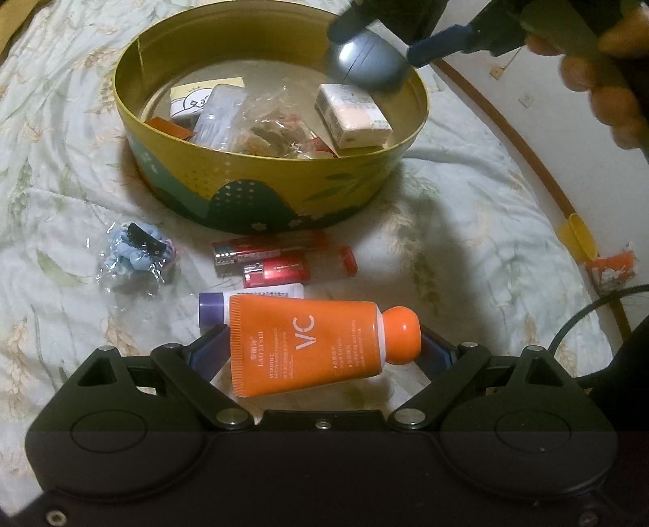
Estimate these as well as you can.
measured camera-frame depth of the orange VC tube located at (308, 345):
131 millimeters
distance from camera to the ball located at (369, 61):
168 millimeters
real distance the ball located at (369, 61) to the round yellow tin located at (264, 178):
106 millimeters
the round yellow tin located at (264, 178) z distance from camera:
165 millimeters
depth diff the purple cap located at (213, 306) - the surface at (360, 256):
-64 millimeters
